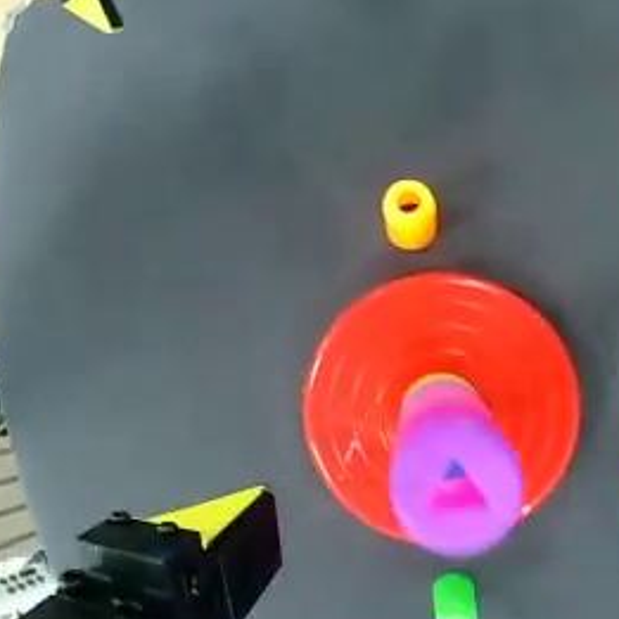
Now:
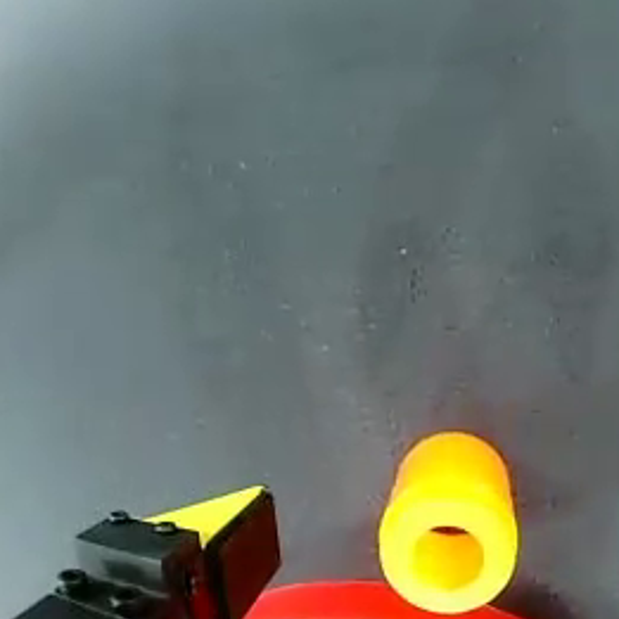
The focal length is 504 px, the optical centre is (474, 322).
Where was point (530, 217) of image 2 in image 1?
[404, 118]
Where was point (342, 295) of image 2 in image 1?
[341, 172]
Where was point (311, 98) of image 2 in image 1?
[297, 106]
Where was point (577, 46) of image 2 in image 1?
[401, 48]
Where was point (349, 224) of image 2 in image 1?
[334, 146]
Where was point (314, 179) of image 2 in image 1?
[312, 136]
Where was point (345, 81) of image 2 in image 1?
[309, 95]
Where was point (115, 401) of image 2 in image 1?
[243, 266]
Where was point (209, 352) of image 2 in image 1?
[290, 218]
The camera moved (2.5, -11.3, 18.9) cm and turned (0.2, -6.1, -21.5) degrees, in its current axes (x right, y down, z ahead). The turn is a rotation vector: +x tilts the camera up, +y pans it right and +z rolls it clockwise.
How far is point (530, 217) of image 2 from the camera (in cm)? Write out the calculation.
In image 1: (404, 118)
Lens distortion: too large to triangulate
Depth ≈ 14.0 cm
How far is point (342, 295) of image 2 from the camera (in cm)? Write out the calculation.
In image 1: (341, 172)
Lens distortion: too large to triangulate
Depth ≈ 14.0 cm
